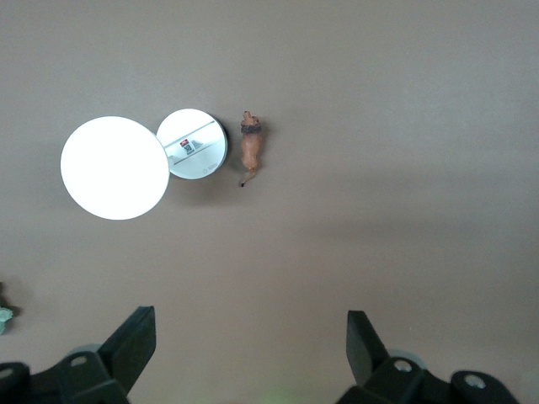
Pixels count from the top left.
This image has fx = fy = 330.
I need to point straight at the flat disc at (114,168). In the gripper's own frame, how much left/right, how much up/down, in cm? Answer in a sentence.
It's 17.1 centimeters left and 8.6 centimeters up.
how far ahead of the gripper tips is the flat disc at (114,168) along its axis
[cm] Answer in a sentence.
That'd be 21.5 centimeters.
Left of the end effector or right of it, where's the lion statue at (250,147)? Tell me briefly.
Left.
